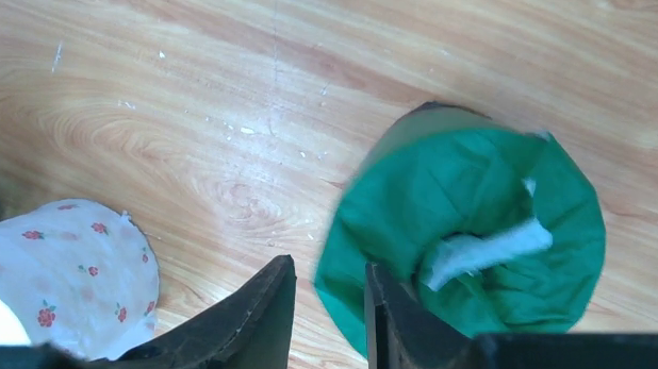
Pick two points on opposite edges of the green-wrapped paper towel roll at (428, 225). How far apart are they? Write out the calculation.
Physical size ~ 9.8 cm
Edges: (327, 238), (598, 204)
Size in the image = sqrt((598 - 327)**2 + (238 - 204)**2) = 273 px
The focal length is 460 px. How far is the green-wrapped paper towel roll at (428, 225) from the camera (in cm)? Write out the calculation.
Distance = focal length * physical size / size in the image = 460 * 9.8 / 273 = 16.5 cm
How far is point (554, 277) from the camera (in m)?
0.168
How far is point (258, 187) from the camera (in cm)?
29.8
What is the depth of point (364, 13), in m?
0.263
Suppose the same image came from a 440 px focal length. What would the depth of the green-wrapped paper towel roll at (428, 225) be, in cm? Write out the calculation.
Distance = focal length * physical size / size in the image = 440 * 9.8 / 273 = 15.8 cm
